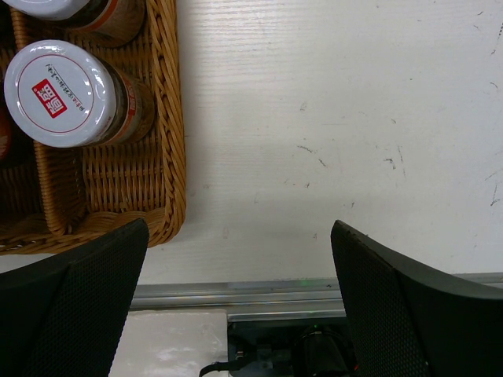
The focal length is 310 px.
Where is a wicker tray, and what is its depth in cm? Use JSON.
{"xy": [97, 188], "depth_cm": 28.7}
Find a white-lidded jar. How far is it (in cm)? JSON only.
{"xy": [68, 100], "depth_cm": 17.8}
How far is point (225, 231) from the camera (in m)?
0.314
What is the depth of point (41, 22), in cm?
22.9
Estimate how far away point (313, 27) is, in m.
0.267
